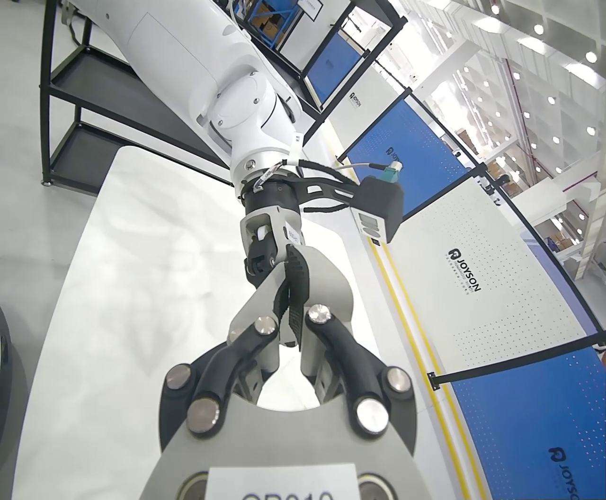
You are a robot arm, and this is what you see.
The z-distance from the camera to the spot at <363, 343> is 52.0 centimetres.
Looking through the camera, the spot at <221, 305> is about 35.3 centimetres away.
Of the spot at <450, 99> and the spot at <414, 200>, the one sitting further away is the spot at <450, 99>.
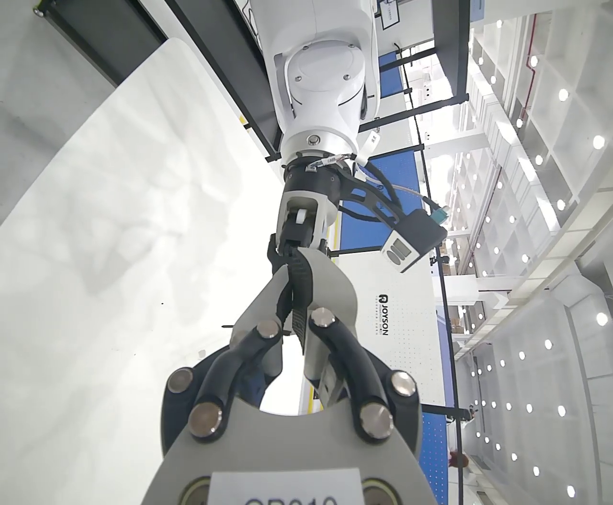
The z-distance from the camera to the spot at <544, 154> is 371.9 centimetres.
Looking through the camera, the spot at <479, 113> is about 416.5 centimetres away.
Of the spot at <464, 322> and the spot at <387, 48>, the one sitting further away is the spot at <464, 322>.
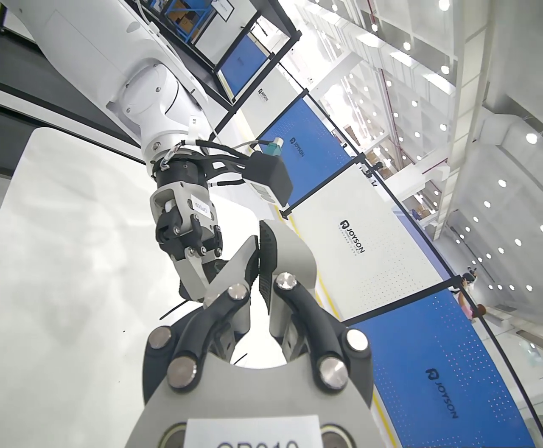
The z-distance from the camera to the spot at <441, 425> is 131.4 centimetres.
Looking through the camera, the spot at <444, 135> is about 438.7 centimetres away.
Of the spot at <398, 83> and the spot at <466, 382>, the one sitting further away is the spot at <398, 83>.
